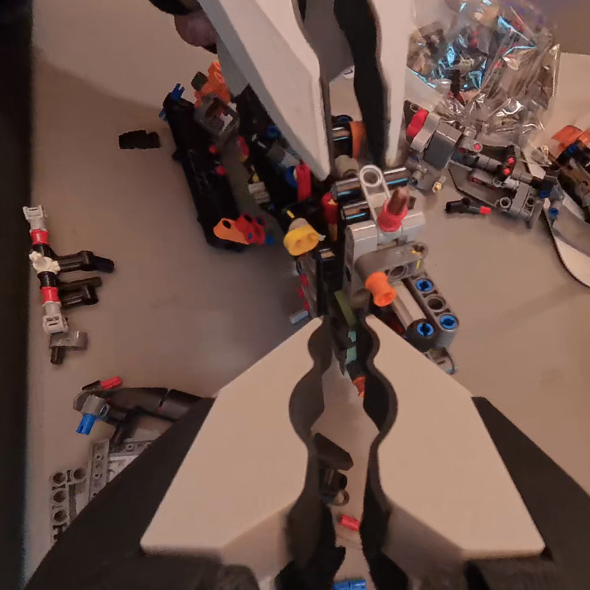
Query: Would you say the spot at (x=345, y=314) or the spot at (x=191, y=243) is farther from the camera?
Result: spot at (x=191, y=243)
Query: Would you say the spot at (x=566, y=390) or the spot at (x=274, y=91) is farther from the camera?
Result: spot at (x=566, y=390)
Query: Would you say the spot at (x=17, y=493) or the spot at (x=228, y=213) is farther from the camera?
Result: spot at (x=228, y=213)
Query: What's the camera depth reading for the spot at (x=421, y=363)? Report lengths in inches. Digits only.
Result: 4.0
